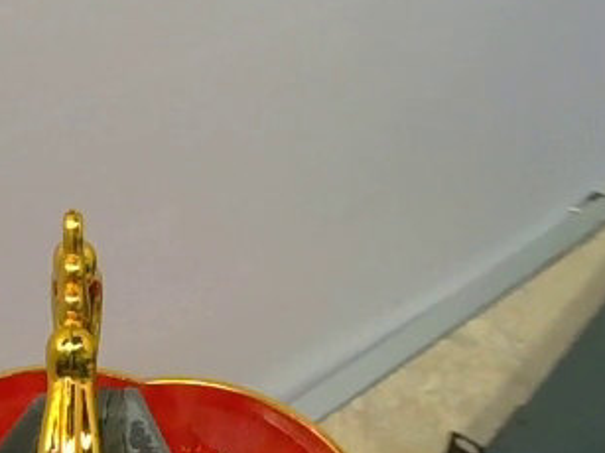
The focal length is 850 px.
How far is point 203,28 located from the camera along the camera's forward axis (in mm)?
374

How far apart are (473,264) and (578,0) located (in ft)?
0.625

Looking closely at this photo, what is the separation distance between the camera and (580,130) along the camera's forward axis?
0.686 meters

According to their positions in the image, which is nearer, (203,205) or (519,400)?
(203,205)

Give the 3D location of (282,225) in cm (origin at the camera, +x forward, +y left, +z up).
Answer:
(47.6, 1.3, 0.0)

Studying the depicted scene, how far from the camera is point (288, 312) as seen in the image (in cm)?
51.6

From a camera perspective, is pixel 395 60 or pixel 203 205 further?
pixel 395 60

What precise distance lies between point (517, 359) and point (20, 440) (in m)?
0.495

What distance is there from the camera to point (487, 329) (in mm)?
593

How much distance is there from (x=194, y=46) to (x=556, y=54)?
1.036 ft

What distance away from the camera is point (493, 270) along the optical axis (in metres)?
0.658

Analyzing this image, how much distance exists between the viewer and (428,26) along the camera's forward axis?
1.615 ft

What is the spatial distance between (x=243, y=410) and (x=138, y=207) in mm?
209

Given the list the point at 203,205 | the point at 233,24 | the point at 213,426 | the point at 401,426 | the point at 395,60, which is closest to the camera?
the point at 213,426

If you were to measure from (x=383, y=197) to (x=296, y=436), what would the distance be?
34.9cm

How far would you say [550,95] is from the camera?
62.7 cm

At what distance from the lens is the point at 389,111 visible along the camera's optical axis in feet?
1.641

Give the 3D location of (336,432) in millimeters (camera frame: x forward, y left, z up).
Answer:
(512, -18, -123)

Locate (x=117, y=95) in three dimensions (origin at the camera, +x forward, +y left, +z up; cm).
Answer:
(35.4, 7.9, 5.6)

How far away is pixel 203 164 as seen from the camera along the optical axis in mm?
410

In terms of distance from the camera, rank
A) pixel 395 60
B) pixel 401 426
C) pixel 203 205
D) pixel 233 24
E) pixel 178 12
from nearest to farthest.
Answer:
1. pixel 178 12
2. pixel 233 24
3. pixel 203 205
4. pixel 395 60
5. pixel 401 426

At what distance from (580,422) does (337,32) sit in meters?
0.239

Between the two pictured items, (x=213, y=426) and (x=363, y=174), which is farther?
(x=363, y=174)
